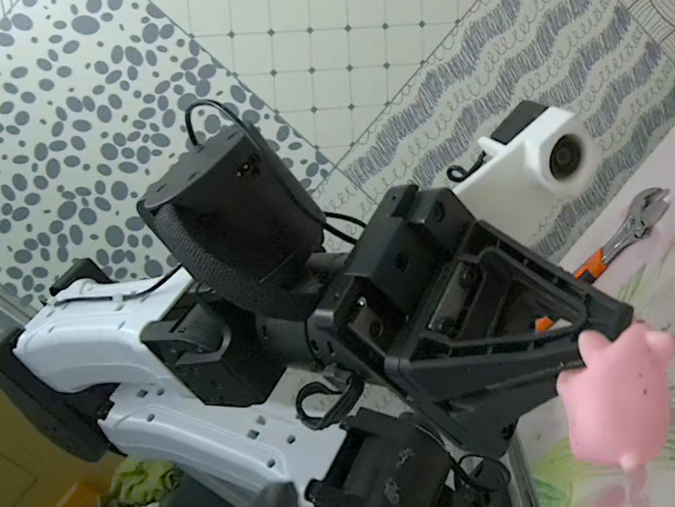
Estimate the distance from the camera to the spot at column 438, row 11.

About 687 mm.

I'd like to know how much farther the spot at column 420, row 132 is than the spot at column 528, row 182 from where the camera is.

About 437 mm.

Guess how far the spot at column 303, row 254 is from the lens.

About 318 mm.

